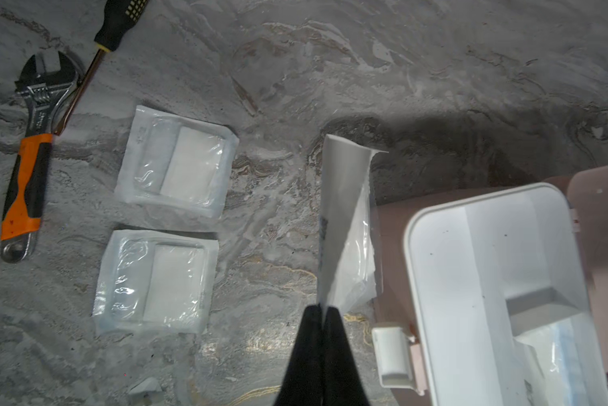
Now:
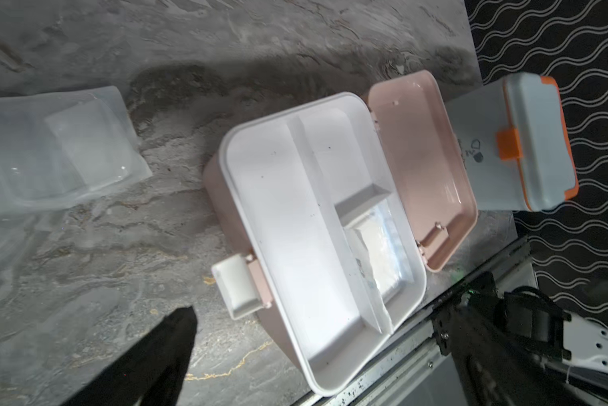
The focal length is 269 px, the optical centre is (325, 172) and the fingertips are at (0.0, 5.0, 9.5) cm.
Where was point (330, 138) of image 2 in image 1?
[510, 225]
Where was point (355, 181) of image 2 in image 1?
[530, 279]
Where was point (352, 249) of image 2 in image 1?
[520, 365]
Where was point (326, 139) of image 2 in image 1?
[505, 227]
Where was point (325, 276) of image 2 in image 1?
[479, 380]
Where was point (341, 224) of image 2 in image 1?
[511, 331]
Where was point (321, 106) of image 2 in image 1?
[510, 195]
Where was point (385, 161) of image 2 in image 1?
[580, 272]
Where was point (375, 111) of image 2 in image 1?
[576, 206]
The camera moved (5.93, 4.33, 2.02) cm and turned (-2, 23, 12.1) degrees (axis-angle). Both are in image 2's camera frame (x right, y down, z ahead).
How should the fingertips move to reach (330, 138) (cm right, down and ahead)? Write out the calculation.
Same point in image 1: (510, 225)
Lens distortion: small
Corrected for the turn = (510, 225) rotated by (2, -23, -12.1) degrees = (385, 184)
Disparity in x = 385 - 330 = 55 px
Pixels from centre = 385 - 325 = 60 px
Depth = (focal length × move right - pixels from centre × move ahead) / disparity = (269 × 5.93 - 60 × 2.02) / 55 = (1595.17 - 121.2) / 55 = 1473.97 / 55 = 26.8 cm
Right of the camera ≈ 0.5 cm
Down from the camera ≈ -3.2 cm
From the fingertips = (right, down, depth) - fingertips = (0.5, -3.2, 26.8) - (0.0, 5.0, 9.5) = (0.5, -8.2, 17.3) cm
Is that point where the fingertips would close? no
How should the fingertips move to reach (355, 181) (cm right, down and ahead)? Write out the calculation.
Same point in image 1: (530, 279)
Lens distortion: small
Corrected for the turn = (530, 279) rotated by (2, -23, -12.1) degrees = (406, 223)
Disparity in x = 406 - 355 = 51 px
Pixels from centre = 406 - 325 = 81 px
Depth = (focal length × move right - pixels from centre × move ahead) / disparity = (269 × 5.93 - 81 × 2.02) / 51 = (1595.17 - 163.62) / 51 = 1431.55 / 51 = 28.1 cm
Right of the camera = (x - centre x) × depth / focal length = (355 - 325) × 28.1 / 269 = 3.1 cm
Down from the camera = (y - centre y) × depth / focal length = (181 - 172) × 28.1 / 269 = 0.9 cm
From the fingertips = (right, down, depth) - fingertips = (3.1, 0.9, 28.1) - (0.0, 5.0, 9.5) = (3.1, -4.1, 18.6) cm
Is that point where the fingertips would close? no
